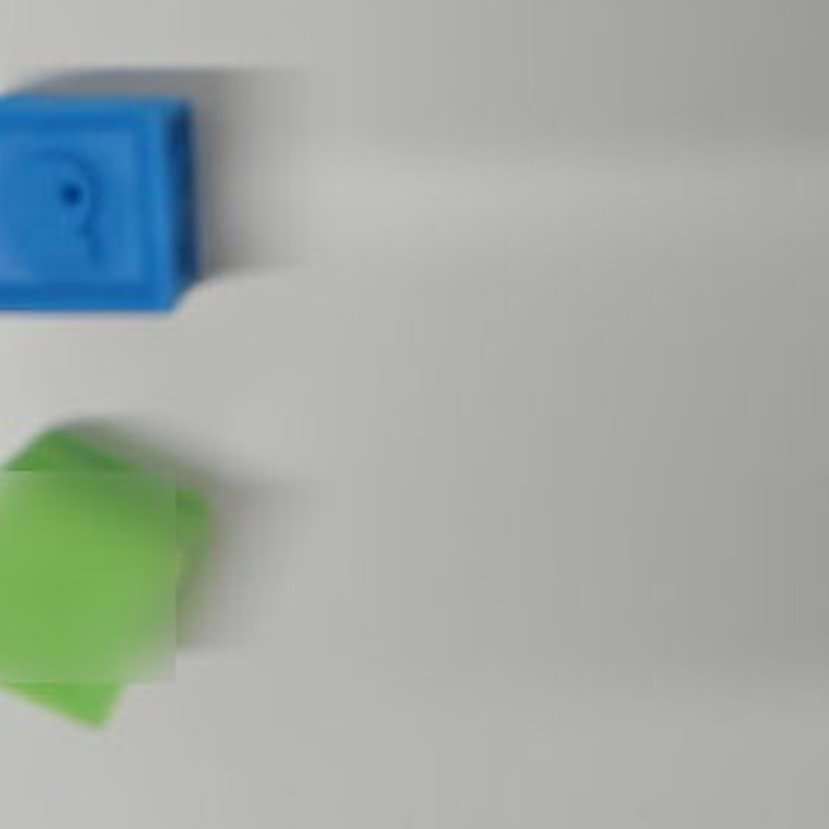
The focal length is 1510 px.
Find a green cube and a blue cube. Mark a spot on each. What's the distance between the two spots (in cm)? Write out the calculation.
Green cube: at (70, 574), depth ≈ 40.2 cm
Blue cube: at (73, 204), depth ≈ 38.2 cm
Difference in the image plane ≈ 9.5 cm
Depth difference = 40.2 - 38.2 = 2.0 cm
Straight-line distance = √(difference in the image plane² + depth difference²) = √(9.5² + 2.0²) = 9.7 cm
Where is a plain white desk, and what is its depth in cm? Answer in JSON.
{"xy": [827, 469], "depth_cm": 45.3}
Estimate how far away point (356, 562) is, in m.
0.457
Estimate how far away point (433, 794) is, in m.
0.474
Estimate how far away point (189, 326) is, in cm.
44.0
